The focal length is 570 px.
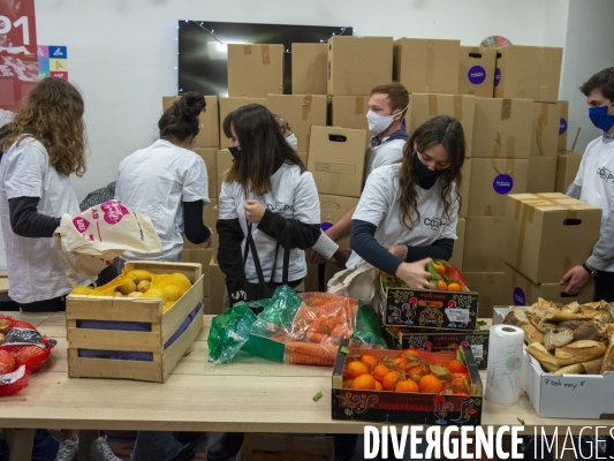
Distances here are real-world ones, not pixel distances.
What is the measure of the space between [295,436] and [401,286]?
0.73 metres

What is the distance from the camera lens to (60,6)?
14.6ft

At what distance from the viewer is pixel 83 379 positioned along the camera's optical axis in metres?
1.61

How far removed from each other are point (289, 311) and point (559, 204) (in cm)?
128

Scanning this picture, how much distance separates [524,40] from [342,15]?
60.0 inches

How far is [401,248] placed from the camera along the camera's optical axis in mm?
1996

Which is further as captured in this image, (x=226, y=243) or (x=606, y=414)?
(x=226, y=243)

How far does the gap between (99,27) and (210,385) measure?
12.4 feet

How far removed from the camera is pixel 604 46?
429 cm

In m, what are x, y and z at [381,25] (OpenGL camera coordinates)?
(0.60, 1.65, -4.62)

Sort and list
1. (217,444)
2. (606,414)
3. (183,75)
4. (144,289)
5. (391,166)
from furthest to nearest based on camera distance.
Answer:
(183,75) → (217,444) → (391,166) → (144,289) → (606,414)

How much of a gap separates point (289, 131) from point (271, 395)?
1.80 meters

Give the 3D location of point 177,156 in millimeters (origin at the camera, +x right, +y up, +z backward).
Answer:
(-527, 304, -2358)

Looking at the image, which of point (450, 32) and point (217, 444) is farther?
point (450, 32)

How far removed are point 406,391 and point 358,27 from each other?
3.79 metres

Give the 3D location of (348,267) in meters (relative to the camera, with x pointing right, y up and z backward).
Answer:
(0.15, -0.14, -2.09)

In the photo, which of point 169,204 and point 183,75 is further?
point 183,75

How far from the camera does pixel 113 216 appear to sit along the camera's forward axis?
1804 mm

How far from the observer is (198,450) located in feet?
8.46

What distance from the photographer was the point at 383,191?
2.01 meters

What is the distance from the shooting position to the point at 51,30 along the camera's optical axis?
446cm

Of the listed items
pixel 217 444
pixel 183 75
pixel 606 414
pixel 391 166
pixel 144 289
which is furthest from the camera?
pixel 183 75

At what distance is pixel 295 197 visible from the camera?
6.98 feet
